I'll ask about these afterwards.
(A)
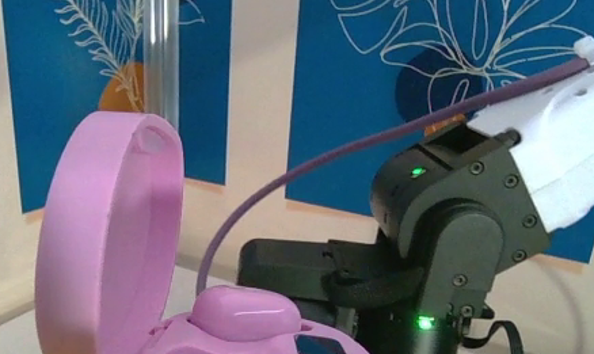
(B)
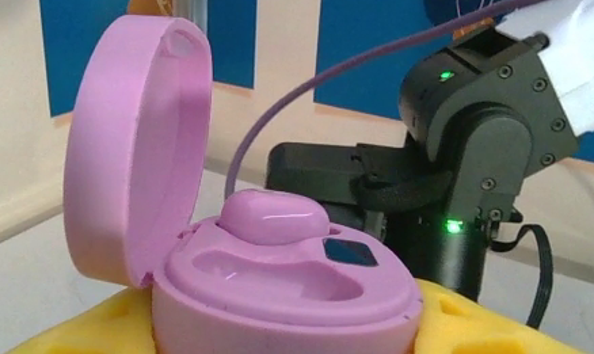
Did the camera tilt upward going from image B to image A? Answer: yes
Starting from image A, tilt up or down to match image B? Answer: down
